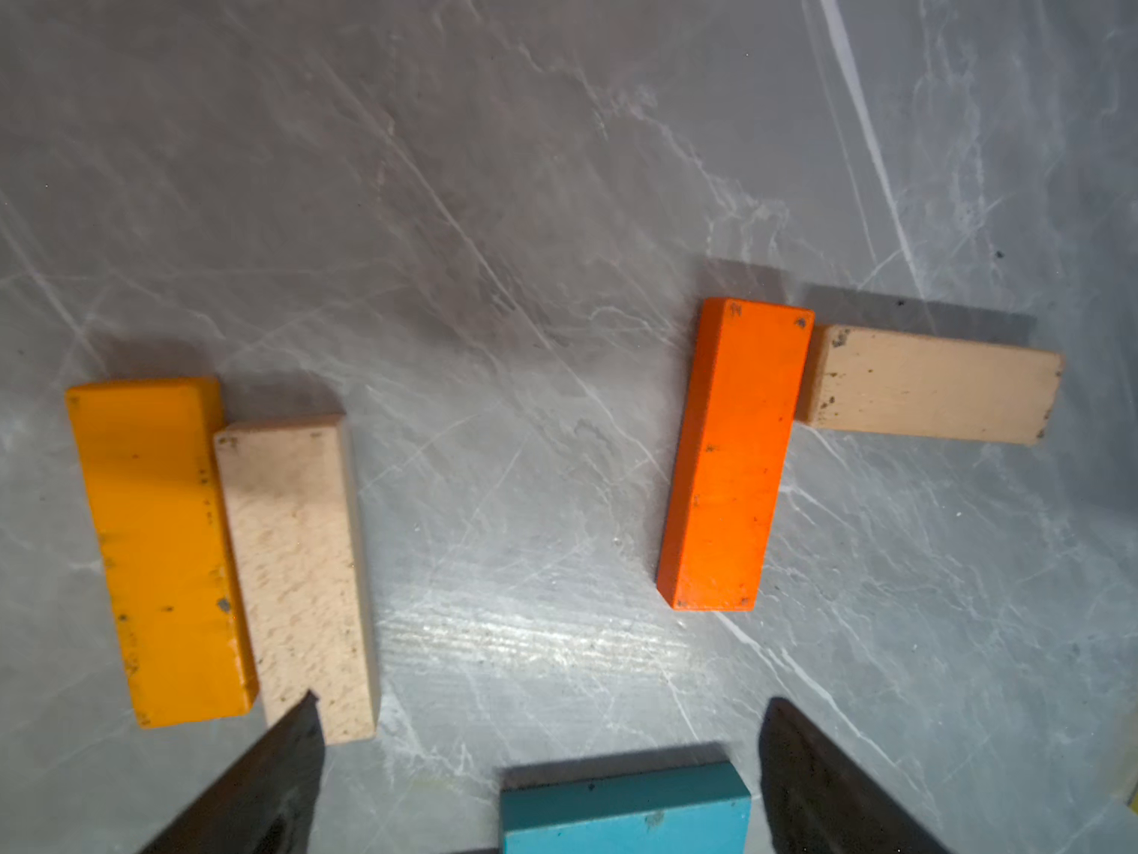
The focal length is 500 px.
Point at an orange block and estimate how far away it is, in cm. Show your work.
Position in the image: (749, 361)
Edge pixels: (704, 609), (760, 303)
Size in pixels = √((760 − 704)² + (609 − 303)²) = 311 px
True size ≈ 8.9 cm
Depth = focal length × true size ÷ size in pixels = 500 × 8.9 ÷ 311 = 14.3 cm
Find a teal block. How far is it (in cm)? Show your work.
Position in the image: (599, 833)
Edge pixels: (502, 848), (748, 815)
Size in pixels = √((748 − 502)² + (848 − 815)²) = 248 px
True size ≈ 8.9 cm
Depth = focal length × true size ÷ size in pixels = 500 × 8.9 ÷ 248 = 17.9 cm
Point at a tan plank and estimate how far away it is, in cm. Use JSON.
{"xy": [889, 383], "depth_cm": 15.4}
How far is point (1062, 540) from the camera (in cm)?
19.9
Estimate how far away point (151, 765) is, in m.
0.153
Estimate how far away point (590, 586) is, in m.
0.167
